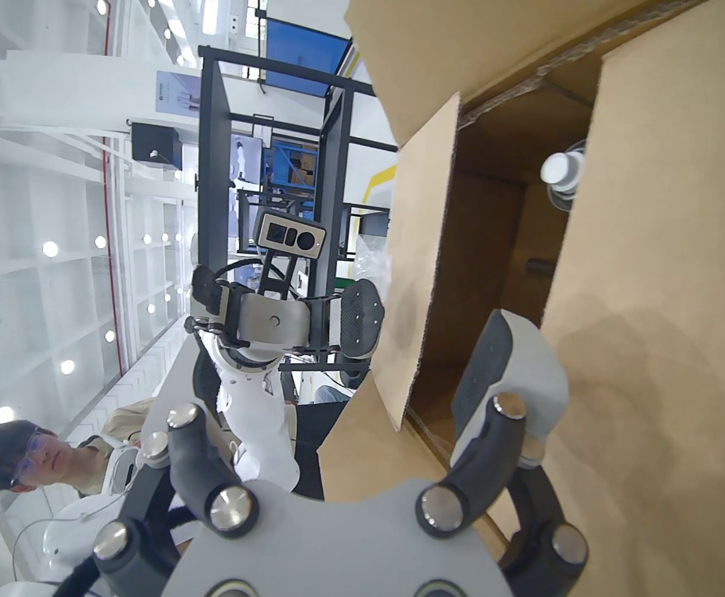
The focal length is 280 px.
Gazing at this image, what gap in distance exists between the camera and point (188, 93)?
9.192 ft

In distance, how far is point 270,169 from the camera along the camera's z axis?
272.6 cm

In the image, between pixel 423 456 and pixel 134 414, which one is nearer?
pixel 423 456

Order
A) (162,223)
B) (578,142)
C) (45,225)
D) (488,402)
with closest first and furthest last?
(488,402), (578,142), (45,225), (162,223)

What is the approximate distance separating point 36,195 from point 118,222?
44.88 inches

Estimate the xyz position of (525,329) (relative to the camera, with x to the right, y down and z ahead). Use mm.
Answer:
(48, 10, 87)

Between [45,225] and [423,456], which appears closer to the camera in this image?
[423,456]

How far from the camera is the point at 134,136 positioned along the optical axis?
281.9 cm

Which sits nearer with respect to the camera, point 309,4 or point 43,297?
point 309,4

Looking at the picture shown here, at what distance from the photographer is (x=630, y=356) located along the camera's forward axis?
96 millimetres

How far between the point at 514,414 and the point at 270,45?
3.804 meters

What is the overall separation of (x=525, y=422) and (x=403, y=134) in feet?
0.836

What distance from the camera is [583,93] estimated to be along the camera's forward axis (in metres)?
0.133

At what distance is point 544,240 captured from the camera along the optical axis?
29.9 centimetres

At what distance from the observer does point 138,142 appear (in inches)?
111.58

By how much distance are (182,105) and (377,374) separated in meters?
3.802

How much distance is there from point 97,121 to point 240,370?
397.7 cm

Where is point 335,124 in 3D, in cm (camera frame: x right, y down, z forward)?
(-7.8, -47.3, 77.7)

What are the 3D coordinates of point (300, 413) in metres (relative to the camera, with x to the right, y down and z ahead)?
(-0.217, 0.402, 0.947)

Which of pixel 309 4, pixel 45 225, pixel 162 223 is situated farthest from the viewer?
pixel 162 223

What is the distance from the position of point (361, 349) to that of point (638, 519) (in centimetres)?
15.5

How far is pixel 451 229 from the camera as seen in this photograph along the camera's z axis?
309 millimetres

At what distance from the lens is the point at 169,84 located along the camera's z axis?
273.3 cm
